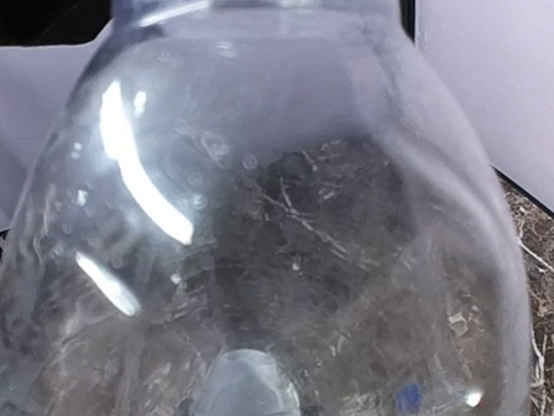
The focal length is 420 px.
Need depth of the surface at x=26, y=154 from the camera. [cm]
Estimated at 56.4 centimeters.
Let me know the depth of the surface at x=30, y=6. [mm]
94 millimeters.
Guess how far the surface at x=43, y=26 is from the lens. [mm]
95 millimeters, roughly.
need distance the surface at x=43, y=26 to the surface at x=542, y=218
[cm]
Roughly 62.7 centimeters.
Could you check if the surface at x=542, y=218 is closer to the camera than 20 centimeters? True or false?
false
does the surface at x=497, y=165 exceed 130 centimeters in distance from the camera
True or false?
false
